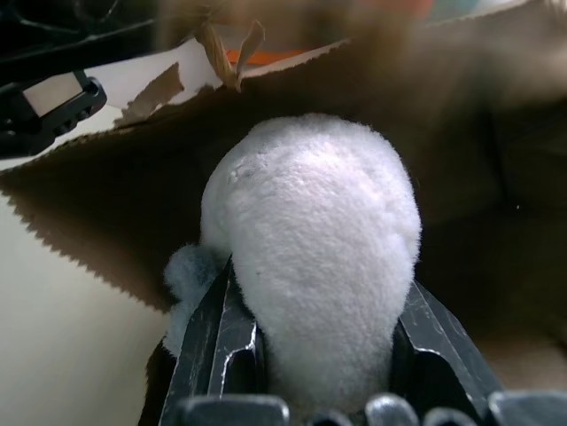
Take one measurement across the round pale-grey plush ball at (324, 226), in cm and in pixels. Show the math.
Real size ≈ 4.9 cm
Opposite edges: (267, 346), (371, 130)
Apparent size = √((371 − 267)² + (346 − 130)²) = 240 px
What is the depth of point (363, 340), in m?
0.06
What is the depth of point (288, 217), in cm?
6.1
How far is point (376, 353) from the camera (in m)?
0.06
